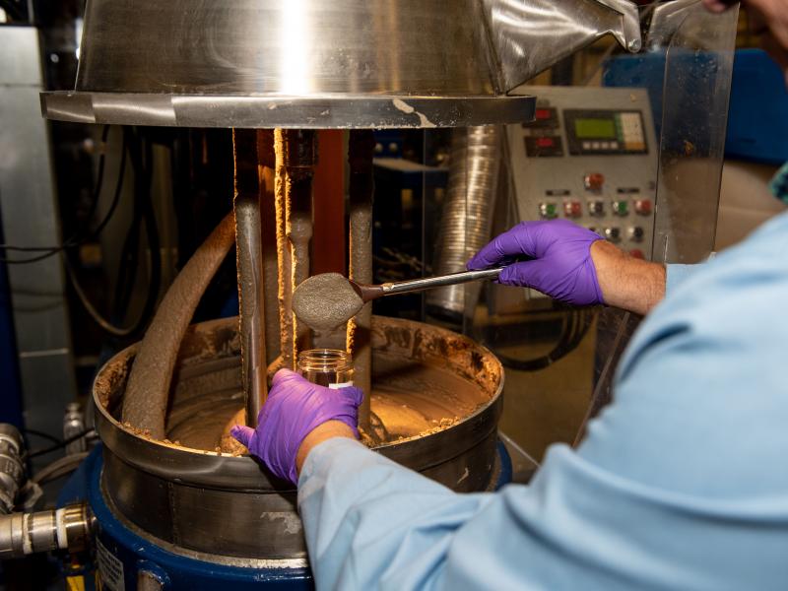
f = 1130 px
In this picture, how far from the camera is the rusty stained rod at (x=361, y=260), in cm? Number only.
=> 125
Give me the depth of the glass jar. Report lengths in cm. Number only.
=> 119
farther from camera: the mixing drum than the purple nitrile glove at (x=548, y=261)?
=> No
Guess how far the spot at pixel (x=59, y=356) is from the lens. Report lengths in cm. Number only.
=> 188
